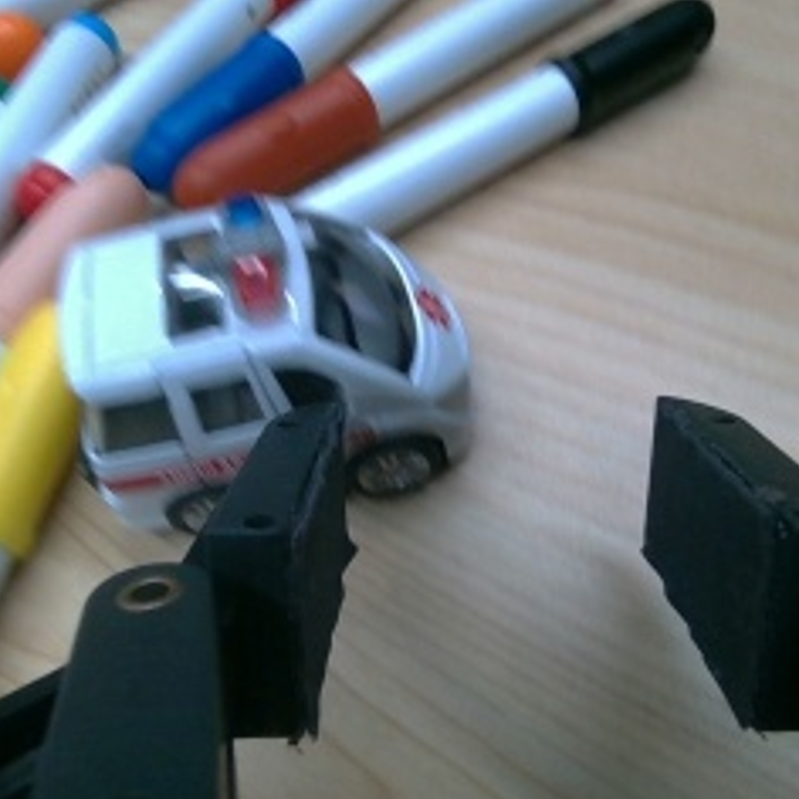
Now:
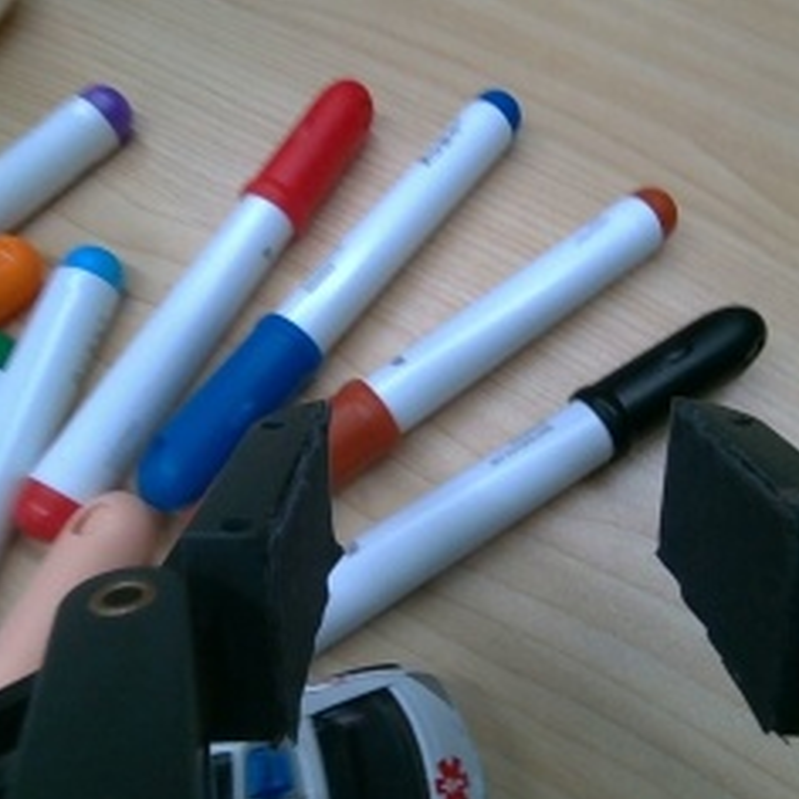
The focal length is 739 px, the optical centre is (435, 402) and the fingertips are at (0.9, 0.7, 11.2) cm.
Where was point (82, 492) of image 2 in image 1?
[82, 170]
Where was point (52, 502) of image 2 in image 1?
[54, 179]
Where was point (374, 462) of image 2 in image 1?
[352, 148]
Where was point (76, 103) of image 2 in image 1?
out of view
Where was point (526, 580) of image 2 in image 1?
[506, 231]
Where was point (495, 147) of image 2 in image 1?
out of view
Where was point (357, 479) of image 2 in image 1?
[332, 165]
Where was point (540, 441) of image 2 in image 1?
[511, 97]
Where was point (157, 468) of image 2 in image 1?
[149, 151]
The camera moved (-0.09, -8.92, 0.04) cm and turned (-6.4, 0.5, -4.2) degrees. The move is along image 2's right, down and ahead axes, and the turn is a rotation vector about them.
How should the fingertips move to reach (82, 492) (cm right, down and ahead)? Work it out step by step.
In image 1: (82, 170)
Lens distortion: small
Corrected for the turn = (82, 170) rotated by (6.4, -0.5, 4.2) degrees = (80, 47)
Disparity in y = 47 − 492 = -445 px
Pixels from centre = 47 − 402 = -355 px
Depth = (focal length × move down − pixels from centre × move ahead) ÷ disparity = (739 × (-8.92) − (-355) × 0.04) ÷ (-445) = (-6591.88 − (-14.2)) ÷ (-445) = -6577.68 ÷ (-445) = 14.8 cm
Right of the camera = (x − centre x) × depth ÷ focal length = (82 − 435) × 14.8 ÷ 739 = -7.1 cm
Down from the camera = (y − centre y) × depth ÷ focal length = (492 − 402) × 14.8 ÷ 739 = 1.8 cm
Offset = (right, down, depth) − fingertips = (-7.1, 1.8, 14.8) − (0.9, 0.7, 11.2) = (-8.0, 1.1, 3.6) cm
Between the fingers? no
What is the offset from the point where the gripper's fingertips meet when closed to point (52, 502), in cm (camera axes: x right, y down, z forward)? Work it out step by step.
In image 1: (54, 179)
Lens distortion: small
Corrected for the turn = (54, 179) rotated by (6.4, -0.5, 4.2) degrees = (50, 55)
Disparity in y = 55 − 502 = -447 px
Pixels from centre = 55 − 402 = -347 px
Depth = (focal length × move down − pixels from centre × move ahead) ÷ disparity = (739 × (-8.92) − (-347) × 0.04) ÷ (-447) = (-6591.88 − (-13.88)) ÷ (-447) = -6578 ÷ (-447) = 14.7 cm
Right of the camera = (x − centre x) × depth ÷ focal length = (52 − 435) × 14.7 ÷ 739 = -7.6 cm
Down from the camera = (y − centre y) × depth ÷ focal length = (502 − 402) × 14.7 ÷ 739 = 2.0 cm
Offset = (right, down, depth) − fingertips = (-7.6, 2.0, 14.7) − (0.9, 0.7, 11.2) = (-8.5, 1.3, 3.5) cm
Between the fingers? no
